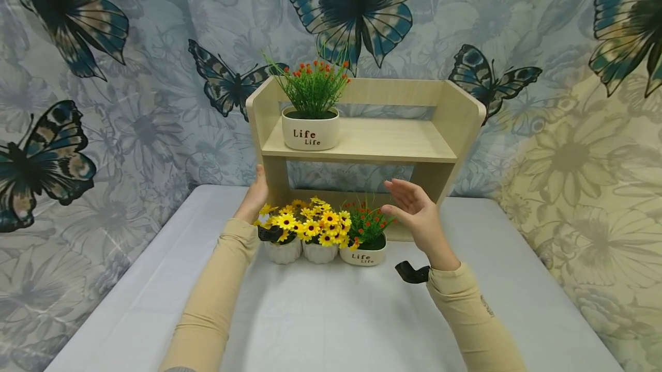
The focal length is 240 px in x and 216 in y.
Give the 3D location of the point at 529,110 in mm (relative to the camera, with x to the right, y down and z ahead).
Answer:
(529, -214, 620)

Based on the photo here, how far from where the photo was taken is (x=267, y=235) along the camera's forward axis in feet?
1.531

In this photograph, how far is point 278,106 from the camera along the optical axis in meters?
0.594

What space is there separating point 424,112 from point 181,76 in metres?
0.619

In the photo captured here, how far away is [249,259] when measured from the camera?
1.382 feet

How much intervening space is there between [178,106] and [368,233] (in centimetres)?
62.0

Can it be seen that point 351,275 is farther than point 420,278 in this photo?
Yes

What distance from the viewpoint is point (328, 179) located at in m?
0.827

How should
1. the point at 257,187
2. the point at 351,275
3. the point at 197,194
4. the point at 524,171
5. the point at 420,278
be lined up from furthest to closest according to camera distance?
1. the point at 197,194
2. the point at 524,171
3. the point at 351,275
4. the point at 257,187
5. the point at 420,278

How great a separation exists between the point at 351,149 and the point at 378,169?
0.928 feet

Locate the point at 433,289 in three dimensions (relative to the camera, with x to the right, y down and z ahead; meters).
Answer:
(0.173, 0.180, 0.379)

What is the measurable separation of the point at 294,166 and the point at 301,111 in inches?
13.66

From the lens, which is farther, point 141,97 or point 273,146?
point 141,97

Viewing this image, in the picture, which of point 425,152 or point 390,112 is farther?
point 390,112

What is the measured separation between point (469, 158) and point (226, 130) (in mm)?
727

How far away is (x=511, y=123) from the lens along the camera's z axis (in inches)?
25.76

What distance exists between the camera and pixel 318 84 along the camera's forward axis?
42.8 cm

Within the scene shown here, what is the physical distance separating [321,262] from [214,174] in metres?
0.497

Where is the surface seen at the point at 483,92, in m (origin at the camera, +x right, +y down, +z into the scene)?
(0.374, -0.244, 0.566)

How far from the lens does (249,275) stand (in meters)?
0.569

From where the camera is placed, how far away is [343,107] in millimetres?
633

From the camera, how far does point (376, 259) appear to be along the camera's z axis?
0.582m

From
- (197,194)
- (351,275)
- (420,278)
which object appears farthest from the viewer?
(197,194)
